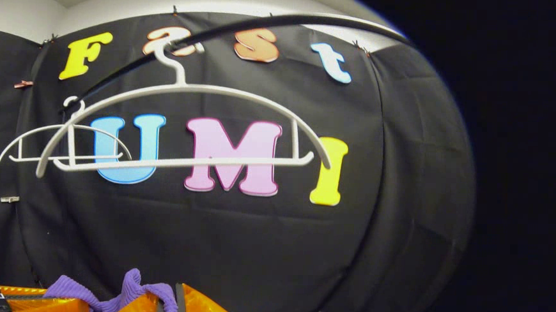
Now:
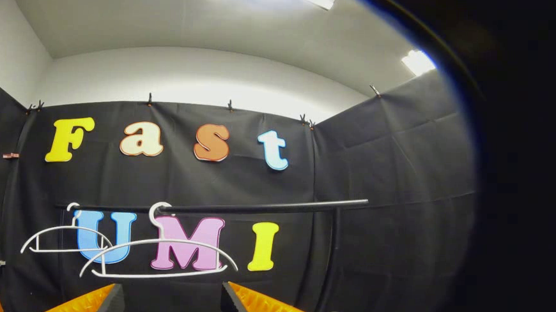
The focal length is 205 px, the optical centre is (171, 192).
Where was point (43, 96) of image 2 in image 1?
[57, 31]
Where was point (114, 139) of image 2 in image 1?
[136, 45]
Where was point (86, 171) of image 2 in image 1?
[104, 80]
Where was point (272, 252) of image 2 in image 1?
[340, 181]
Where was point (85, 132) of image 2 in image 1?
[103, 45]
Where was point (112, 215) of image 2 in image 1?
[135, 120]
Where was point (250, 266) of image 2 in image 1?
[313, 196]
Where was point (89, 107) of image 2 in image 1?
[105, 26]
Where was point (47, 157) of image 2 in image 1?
[61, 75]
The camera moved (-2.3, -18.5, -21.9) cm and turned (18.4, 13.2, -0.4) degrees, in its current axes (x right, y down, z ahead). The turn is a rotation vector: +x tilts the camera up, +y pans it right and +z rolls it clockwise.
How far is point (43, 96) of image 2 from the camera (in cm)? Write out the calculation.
Match in image 1: (57, 31)
Lens distortion: too large to triangulate
Depth by eye ≈ 130.3 cm
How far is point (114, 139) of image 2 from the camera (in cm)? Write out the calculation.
Match in image 1: (136, 45)
Lens distortion: too large to triangulate
Depth by eye ≈ 106.8 cm
